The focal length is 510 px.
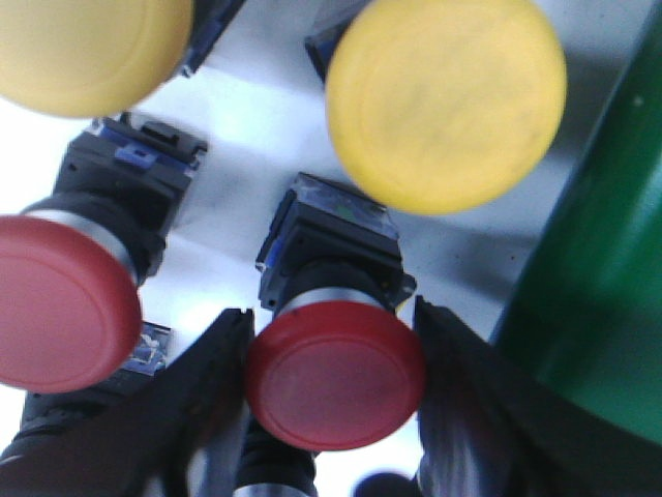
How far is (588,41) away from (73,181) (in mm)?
145

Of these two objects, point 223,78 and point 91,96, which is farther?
point 223,78

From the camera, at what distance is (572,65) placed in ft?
0.497

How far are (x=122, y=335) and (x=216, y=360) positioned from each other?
0.019 meters

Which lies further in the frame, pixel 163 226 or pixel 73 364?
pixel 163 226

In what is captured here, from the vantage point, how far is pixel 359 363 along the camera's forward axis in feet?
0.321

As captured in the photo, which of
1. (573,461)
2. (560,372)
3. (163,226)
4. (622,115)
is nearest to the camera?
(573,461)

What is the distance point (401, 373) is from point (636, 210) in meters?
0.053

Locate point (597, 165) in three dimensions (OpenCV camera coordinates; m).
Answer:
(0.049, -0.011, 0.095)

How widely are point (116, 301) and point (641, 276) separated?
10.0 centimetres

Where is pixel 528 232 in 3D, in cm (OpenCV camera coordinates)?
(6.7, 0.2, 17.5)

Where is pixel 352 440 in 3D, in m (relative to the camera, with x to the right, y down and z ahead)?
(0.004, 0.045, 0.107)

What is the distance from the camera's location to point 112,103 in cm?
7.8

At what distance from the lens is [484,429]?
7.9 cm

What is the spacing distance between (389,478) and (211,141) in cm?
16.4

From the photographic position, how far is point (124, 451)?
0.064 m

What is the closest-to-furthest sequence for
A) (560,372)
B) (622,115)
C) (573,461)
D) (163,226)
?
1. (573,461)
2. (622,115)
3. (560,372)
4. (163,226)

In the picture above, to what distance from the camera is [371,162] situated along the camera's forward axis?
0.270 ft

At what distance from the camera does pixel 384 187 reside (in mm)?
85

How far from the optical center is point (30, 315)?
3.62 inches

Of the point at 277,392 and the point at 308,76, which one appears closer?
the point at 277,392

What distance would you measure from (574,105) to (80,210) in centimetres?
14.1

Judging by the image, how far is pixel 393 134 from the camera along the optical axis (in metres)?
0.080
